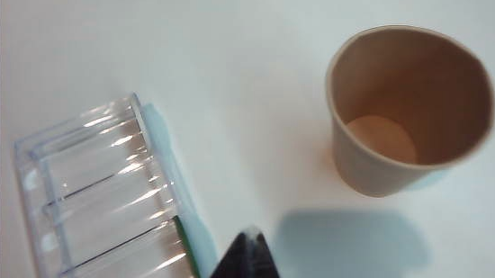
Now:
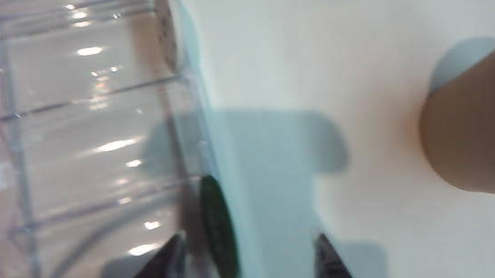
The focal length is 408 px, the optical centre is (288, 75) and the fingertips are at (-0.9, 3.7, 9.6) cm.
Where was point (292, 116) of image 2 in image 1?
[240, 170]
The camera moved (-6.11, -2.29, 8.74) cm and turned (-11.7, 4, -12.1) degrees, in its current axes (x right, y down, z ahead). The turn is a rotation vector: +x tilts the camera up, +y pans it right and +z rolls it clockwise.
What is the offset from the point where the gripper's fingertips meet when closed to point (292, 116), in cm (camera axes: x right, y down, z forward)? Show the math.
Match in image 1: (240, 170)
Lens distortion: small
Corrected for the turn = (240, 170) rotated by (11.7, -4, 12.1) degrees = (202, 71)
Disparity in x = 202 − 292 = -90 px
Pixels from centre = 202 − 288 = -86 px
Depth = (focal length × move right − pixels from centre × move ahead) ÷ disparity = (408 × (-6.11) − (-86) × 8.74) ÷ (-90) = (-2492.88 − (-751.64)) ÷ (-90) = -1741.24 ÷ (-90) = 19.3 cm
Right of the camera = (x − centre x) × depth ÷ focal length = (292 − 288) × 19.3 ÷ 408 = 0.2 cm
Down from the camera = (y − centre y) × depth ÷ focal length = (116 − 75) × 19.3 ÷ 408 = 1.9 cm
Offset = (right, down, depth) − fingertips = (0.2, 1.9, 19.3) − (-0.9, 3.7, 9.6) = (1.1, -1.8, 9.7) cm
If I closed now, would that point be between the fingertips? no
